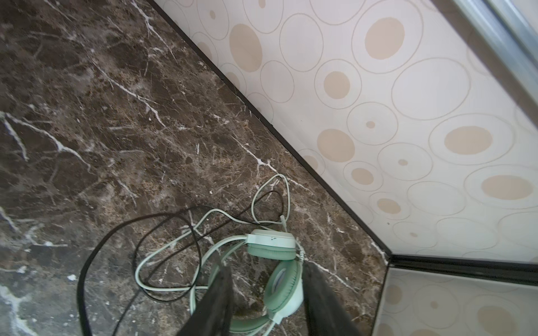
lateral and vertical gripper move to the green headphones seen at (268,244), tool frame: 0.002 m right, 0.199 m down.
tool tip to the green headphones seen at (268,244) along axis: 0.196 m.
